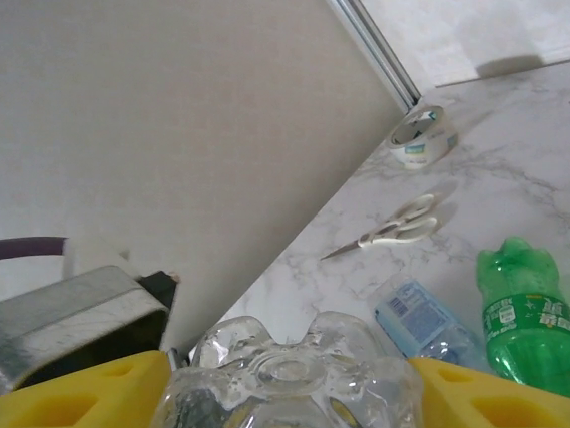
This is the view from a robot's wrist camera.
Does point <395, 354> appear closer to the camera than point <393, 218> in this picture?
Answer: yes
Between point <444, 291> and point <465, 134>, which is further from where the shot was taken?
Answer: point <465, 134>
whats closer to the camera point <558, 170> or point <466, 51>
Answer: point <558, 170>
Can you tell if point <362, 186> is more than 300 millimetres away from the camera?
Answer: yes
Estimate the real-world distance between point <444, 291> and point <393, 218>. A rough figure will do.
Answer: 167 millimetres
